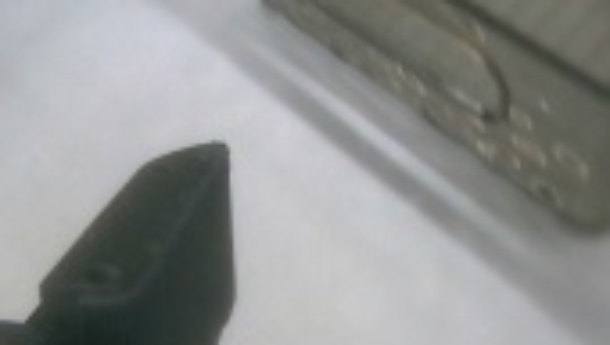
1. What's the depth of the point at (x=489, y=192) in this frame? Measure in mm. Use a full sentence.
The point at (x=489, y=192) has a depth from the camera of 230 mm.
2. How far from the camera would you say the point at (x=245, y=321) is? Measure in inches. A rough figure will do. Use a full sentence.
The camera sees the point at (x=245, y=321) at a depth of 9 in.
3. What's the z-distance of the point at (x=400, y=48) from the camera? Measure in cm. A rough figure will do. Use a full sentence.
The point at (x=400, y=48) sits 22 cm from the camera.
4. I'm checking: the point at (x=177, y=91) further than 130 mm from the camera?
yep
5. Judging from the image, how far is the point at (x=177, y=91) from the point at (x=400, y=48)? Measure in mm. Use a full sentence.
Measured in 3D, the distance from the point at (x=177, y=91) to the point at (x=400, y=48) is 90 mm.
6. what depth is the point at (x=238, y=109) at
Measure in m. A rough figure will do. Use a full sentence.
Measured from the camera, the point at (x=238, y=109) is 0.26 m away.
